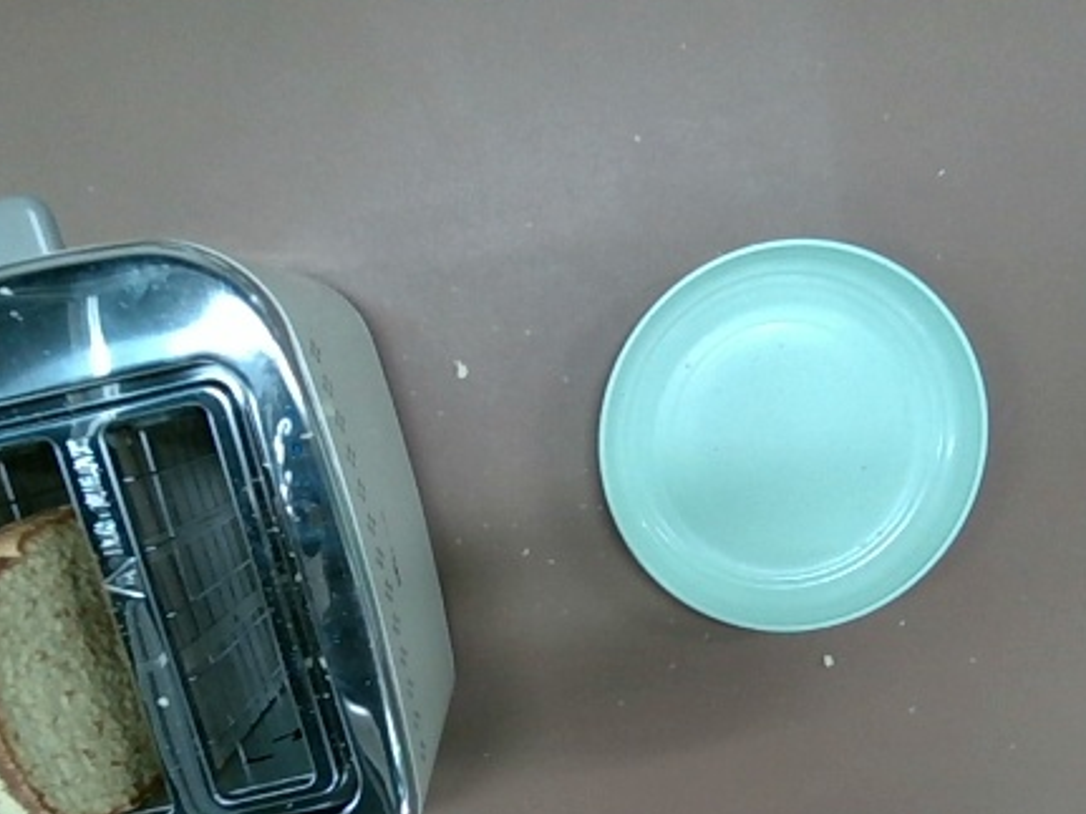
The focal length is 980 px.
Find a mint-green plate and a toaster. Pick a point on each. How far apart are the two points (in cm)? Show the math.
Mint-green plate: at (794, 412), depth ~ 51.0 cm
Toaster: at (185, 394), depth ~ 31.8 cm
Difference in the image plane ~ 23.9 cm
Depth difference = 51.0 - 31.8 = 19.2 cm
Straight-line distance = sqrt(difference in the image plane**2 + depth difference**2) = sqrt(23.9**2 + 19.2**2) = 30.7 cm
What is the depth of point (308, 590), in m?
0.333
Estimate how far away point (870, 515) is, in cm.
52.2
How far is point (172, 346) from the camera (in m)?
0.314
